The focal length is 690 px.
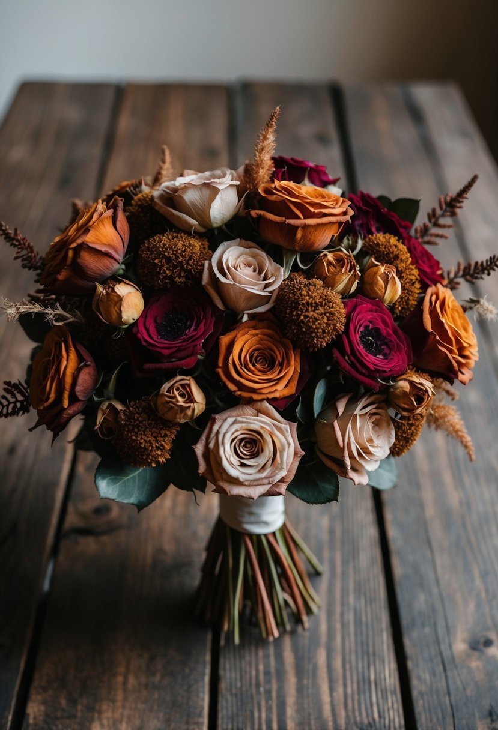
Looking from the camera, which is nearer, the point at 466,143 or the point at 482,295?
the point at 482,295

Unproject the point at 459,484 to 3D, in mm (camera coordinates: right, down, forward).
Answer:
(288, 164, 943)

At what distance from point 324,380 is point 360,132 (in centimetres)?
115

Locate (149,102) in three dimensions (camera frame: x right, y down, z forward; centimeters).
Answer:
(-24, -64, 167)

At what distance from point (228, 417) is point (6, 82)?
2342mm

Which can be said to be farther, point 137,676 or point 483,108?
point 483,108

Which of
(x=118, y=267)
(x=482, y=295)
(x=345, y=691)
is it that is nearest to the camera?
(x=118, y=267)

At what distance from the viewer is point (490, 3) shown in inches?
94.3

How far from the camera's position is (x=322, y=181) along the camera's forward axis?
667 mm

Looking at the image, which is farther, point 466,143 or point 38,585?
point 466,143

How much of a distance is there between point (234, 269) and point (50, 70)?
2.27 meters

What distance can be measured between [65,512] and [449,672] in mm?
497

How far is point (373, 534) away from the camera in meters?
0.88

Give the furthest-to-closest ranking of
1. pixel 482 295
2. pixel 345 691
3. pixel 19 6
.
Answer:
pixel 19 6, pixel 482 295, pixel 345 691

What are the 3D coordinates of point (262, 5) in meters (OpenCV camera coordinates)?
(0.05, -1.26, 2.41)

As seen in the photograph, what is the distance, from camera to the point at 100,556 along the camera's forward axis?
2.77ft

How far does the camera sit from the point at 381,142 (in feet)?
5.12

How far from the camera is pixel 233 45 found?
2486 mm

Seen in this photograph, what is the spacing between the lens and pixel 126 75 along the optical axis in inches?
100

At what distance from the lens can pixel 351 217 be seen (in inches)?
25.8

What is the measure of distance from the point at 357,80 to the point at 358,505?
215cm

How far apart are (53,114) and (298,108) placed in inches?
23.0

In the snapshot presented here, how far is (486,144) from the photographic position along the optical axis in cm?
253
